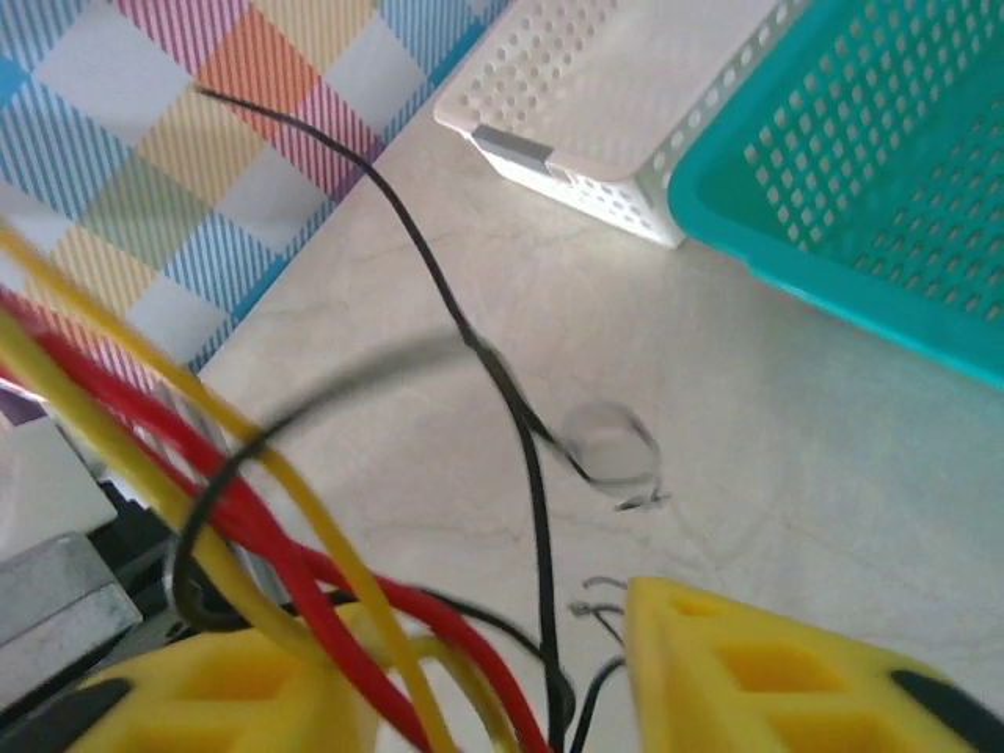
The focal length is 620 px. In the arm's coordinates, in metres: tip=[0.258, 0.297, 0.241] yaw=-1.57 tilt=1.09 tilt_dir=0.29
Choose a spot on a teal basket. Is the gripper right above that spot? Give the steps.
Teal basket: pixel (844, 173)
Spot straight below the gripper: (770, 705)
Gap right in the image: about 0.098 m
Gap up in the image: about 0.234 m
Image right, in the arm's axes = (cos(yaw), sin(yaw)) = (cos(-1.57), sin(-1.57)) = (0.001, -1.000)
Image up, in the arm's axes = (-sin(yaw), cos(yaw)) = (1.000, 0.001)
Move = gap right * image right + gap up * image up = 0.098 * (0.001, -1.000) + 0.234 * (1.000, 0.001) = (0.234, -0.098) m
Target = tip + move = (0.258, 0.297) + (0.234, -0.098) = (0.492, 0.199) m
Distance to move = sqrt(0.234^2 + (-0.098)^2) = 0.254 m
Lined up (within 0.02 m)? 0.254 >= 0.02, so no
